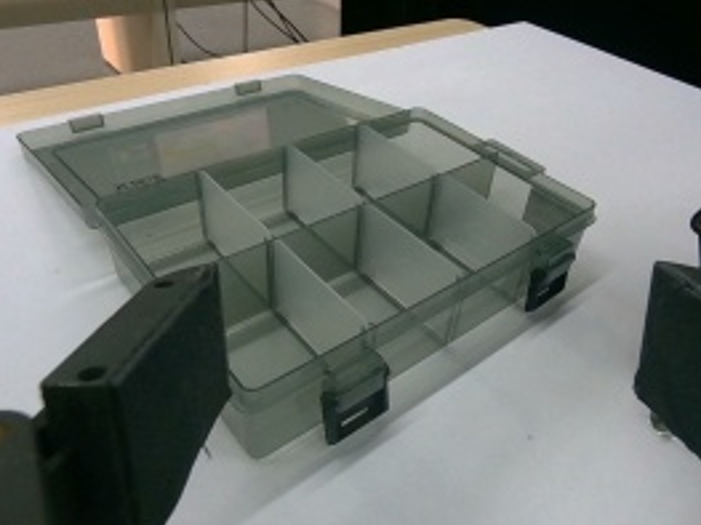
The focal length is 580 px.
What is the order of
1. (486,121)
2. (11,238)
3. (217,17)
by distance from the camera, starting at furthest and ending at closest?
(217,17)
(486,121)
(11,238)

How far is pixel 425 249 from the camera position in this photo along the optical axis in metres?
0.240

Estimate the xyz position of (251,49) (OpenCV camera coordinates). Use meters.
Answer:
(-0.381, -0.836, 2.282)

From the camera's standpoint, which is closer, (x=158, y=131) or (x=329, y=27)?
(x=158, y=131)

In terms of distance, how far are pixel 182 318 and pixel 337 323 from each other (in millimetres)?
140

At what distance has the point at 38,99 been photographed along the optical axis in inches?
18.19

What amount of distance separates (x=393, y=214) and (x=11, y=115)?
323mm

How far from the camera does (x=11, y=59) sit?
2.084 meters

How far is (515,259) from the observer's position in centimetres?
24.4

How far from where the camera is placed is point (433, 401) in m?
0.233

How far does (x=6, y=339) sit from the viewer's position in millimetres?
247

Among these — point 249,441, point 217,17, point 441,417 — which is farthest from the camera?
point 217,17

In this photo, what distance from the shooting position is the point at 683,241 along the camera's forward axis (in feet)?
1.096

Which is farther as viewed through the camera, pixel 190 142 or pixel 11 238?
pixel 190 142

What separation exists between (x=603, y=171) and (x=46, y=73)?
2119 mm

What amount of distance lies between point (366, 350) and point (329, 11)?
276.2cm

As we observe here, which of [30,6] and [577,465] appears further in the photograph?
[30,6]

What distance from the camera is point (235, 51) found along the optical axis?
2.245 metres

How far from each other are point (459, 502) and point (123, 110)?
33.8cm

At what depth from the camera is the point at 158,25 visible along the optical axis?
168.0 centimetres

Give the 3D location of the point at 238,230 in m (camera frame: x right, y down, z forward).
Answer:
(-0.050, -0.014, 0.265)

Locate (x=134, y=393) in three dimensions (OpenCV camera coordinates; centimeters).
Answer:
(-2.5, 1.5, 6.9)

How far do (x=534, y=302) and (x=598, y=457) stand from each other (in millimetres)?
75
